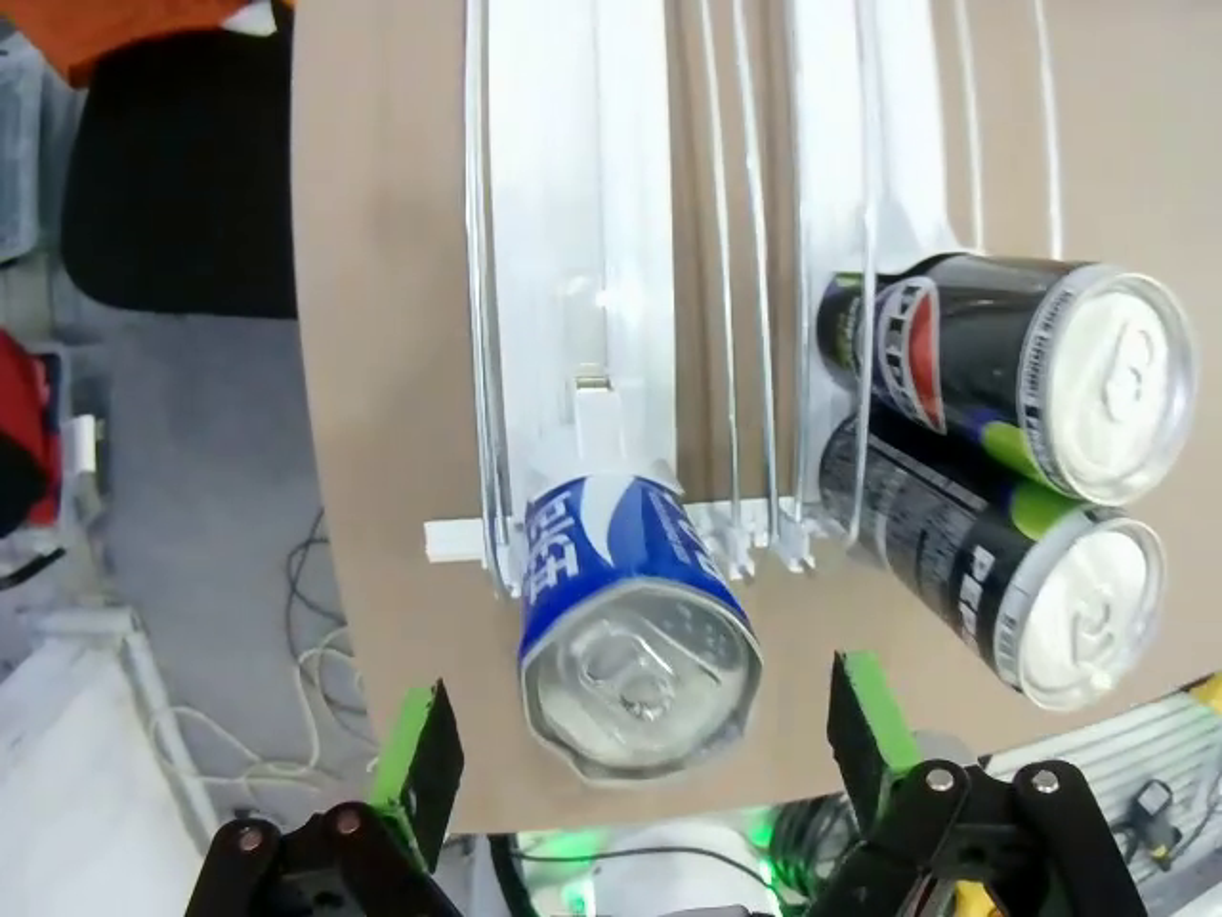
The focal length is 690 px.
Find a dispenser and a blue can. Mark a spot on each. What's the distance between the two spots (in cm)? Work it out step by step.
Dispenser: pixel (621, 230), depth ≈ 24.1 cm
Blue can: pixel (608, 575), depth ≈ 13.7 cm
Gap in the image plane ≈ 11.3 cm
Depth gap = 24.1 - 13.7 = 10.4 cm
Distance = sqrt(gap in the image plane^2 + depth gap^2) = sqrt(11.3^2 + 10.4^2) = 15.4 cm
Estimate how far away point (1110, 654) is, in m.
0.149
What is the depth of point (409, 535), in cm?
27.1
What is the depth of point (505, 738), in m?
0.306
